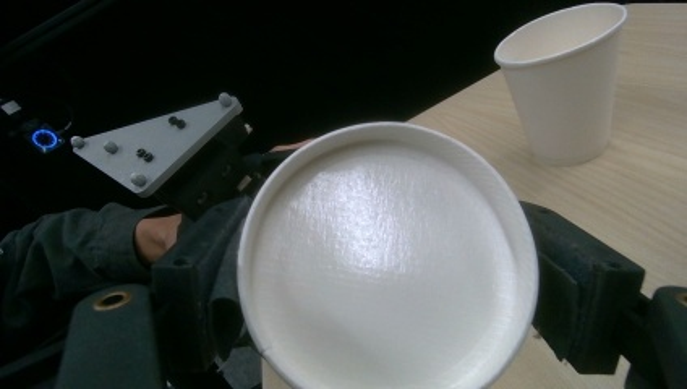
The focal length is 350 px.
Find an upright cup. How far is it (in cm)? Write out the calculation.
Position in the image: (561, 83)
Edges: (503, 72), (615, 89)
Size in pixels = sqrt((615 - 503)^2 + (89 - 72)^2) = 113 px
True size ≈ 8.2 cm
Depth = focal length * true size / size in pixels = 350 * 8.2 / 113 = 25.4 cm
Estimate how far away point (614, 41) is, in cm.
23.9
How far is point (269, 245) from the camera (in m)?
0.078
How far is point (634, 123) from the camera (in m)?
0.308
